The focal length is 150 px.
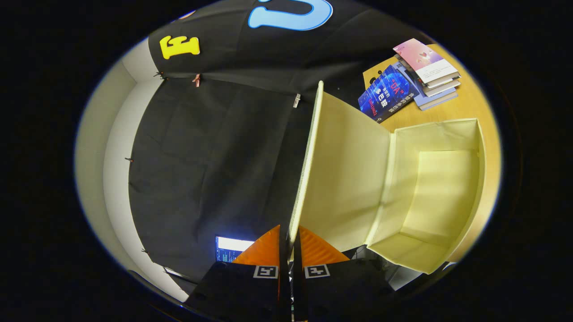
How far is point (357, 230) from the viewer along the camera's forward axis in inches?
8.06

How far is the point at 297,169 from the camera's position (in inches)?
35.12

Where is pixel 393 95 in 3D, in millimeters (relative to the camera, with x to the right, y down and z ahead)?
(338, -269, 339)

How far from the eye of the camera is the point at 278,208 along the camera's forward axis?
86.2 centimetres

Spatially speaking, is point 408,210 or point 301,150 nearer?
point 408,210

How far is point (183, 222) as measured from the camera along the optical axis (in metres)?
0.681

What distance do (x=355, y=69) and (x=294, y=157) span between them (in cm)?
72.1

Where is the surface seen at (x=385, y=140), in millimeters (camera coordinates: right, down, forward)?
(171, -54, 221)

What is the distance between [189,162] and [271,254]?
2.808ft

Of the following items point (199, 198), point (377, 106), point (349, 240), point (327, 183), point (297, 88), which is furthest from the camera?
point (297, 88)

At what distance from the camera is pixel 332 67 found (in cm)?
62.4

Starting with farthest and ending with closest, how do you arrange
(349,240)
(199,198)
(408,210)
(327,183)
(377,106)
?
(199,198), (377,106), (408,210), (349,240), (327,183)

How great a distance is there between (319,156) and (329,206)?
0.074 m

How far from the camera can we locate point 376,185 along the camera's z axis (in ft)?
0.698

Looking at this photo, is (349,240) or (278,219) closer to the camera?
(349,240)

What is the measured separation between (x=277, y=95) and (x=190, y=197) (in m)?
0.912

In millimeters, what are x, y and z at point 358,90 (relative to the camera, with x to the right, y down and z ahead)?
(444, -576, 764)

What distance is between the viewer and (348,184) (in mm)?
187

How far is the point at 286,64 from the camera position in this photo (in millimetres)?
631

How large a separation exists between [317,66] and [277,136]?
545mm

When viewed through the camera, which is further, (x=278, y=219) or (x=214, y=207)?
(x=278, y=219)

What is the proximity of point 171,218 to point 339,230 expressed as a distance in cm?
99.0

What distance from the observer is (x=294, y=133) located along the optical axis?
890mm
